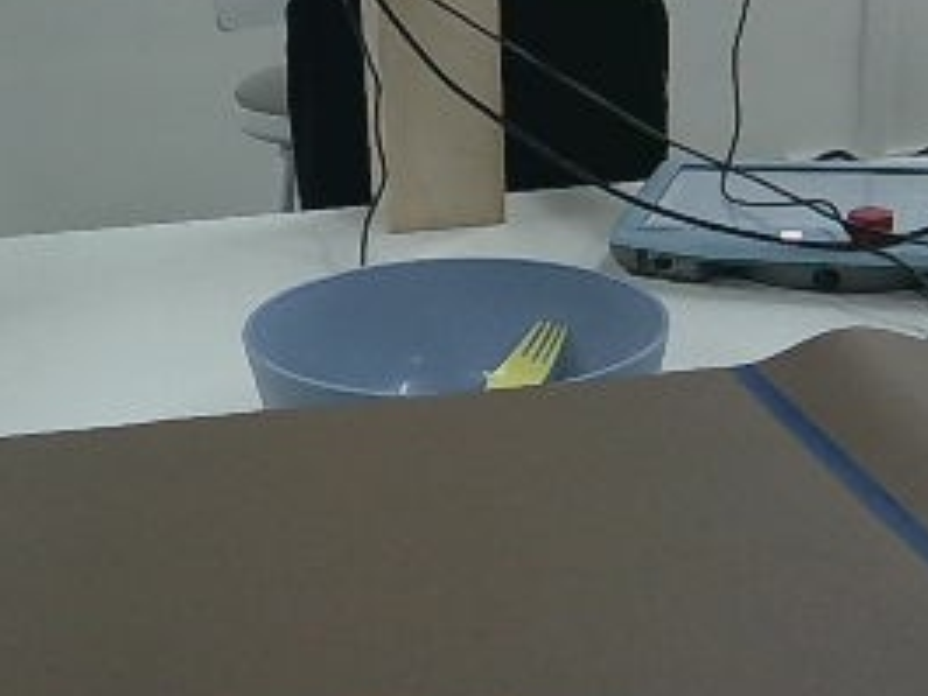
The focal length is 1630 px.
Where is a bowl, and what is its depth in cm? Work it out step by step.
Position in the image: (407, 327)
Edges: (247, 345), (658, 305)
Span in the image = sqrt((658 - 247)**2 + (345 - 305)**2) = 413 px
Physical span ~ 19.6 cm
Depth = focal length * physical span / span in the image = 1630 * 19.6 / 413 = 77.4 cm
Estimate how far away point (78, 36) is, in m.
2.438
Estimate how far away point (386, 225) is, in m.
1.247
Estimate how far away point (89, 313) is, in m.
1.092
